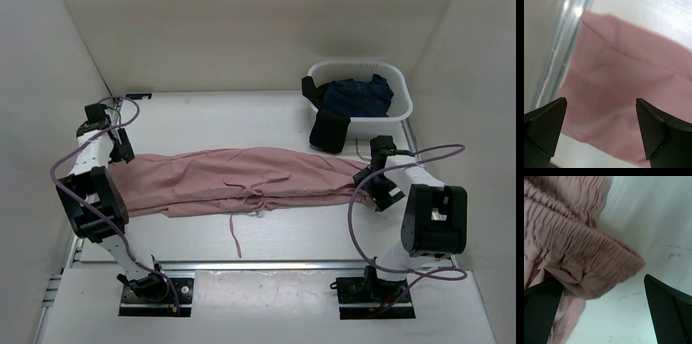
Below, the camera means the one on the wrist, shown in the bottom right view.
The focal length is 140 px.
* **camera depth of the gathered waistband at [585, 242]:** 4.7 in
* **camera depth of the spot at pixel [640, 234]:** 5.6 in
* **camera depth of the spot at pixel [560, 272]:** 4.7 in
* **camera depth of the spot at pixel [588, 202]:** 4.8 in
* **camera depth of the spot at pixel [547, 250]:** 4.6 in
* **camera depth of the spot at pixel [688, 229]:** 5.4 in
